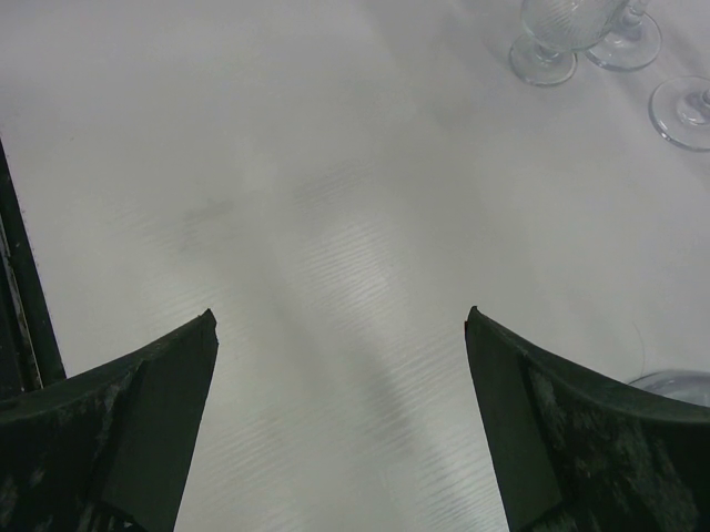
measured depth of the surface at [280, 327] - 305 mm.
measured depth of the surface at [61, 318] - 311 mm.
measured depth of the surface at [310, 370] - 296 mm.
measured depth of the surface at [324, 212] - 330 mm.
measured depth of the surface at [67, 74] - 373 mm.
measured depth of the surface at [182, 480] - 119 mm.
